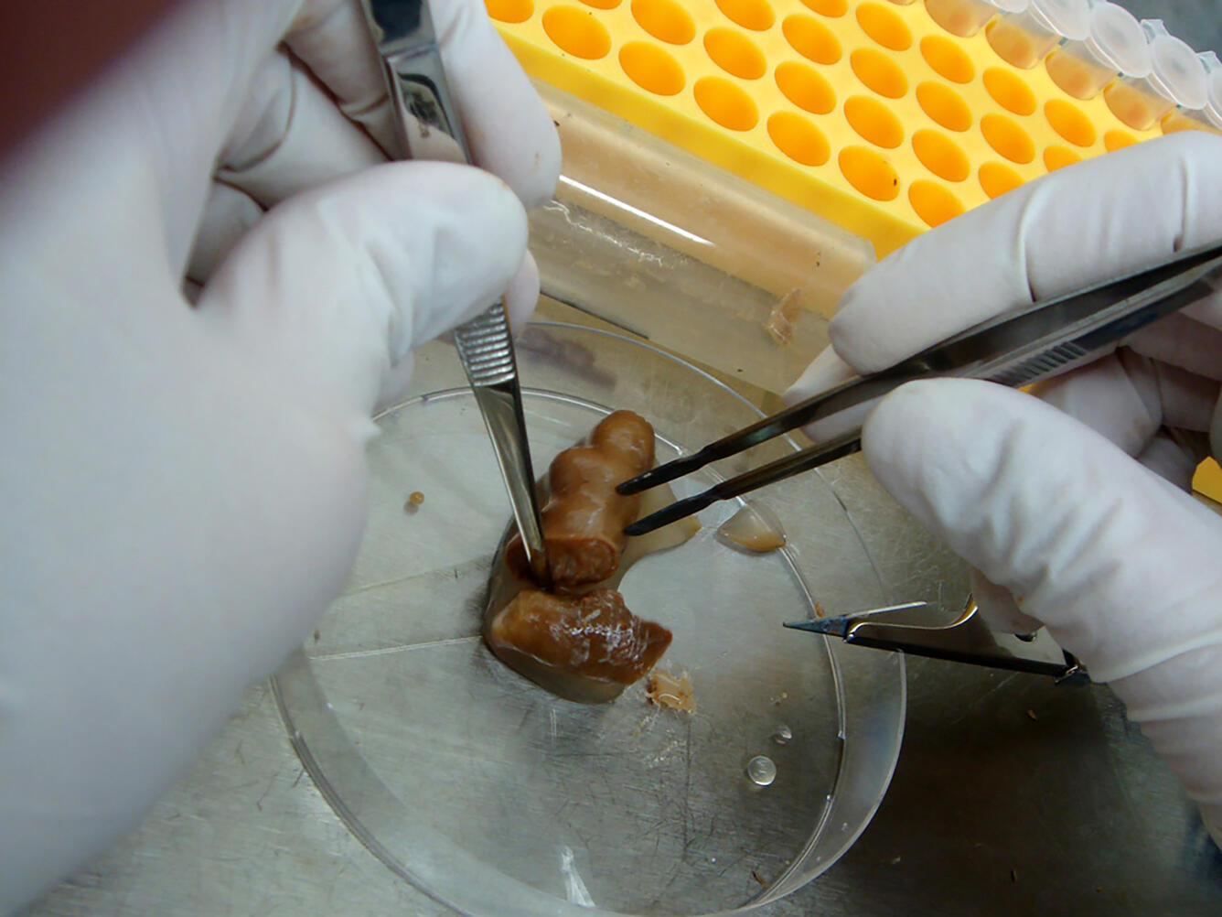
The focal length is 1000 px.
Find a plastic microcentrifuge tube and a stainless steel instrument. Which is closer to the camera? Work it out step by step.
Plastic microcentrifuge tube: pixel (1159, 82), depth ~ 16.6 cm
Stainless steel instrument: pixel (948, 637), depth ~ 12.2 cm
Compare the depths: 12.2 < 16.6
Closer: stainless steel instrument
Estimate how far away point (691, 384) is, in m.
0.133
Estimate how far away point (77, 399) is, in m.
0.069
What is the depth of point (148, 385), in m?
0.071
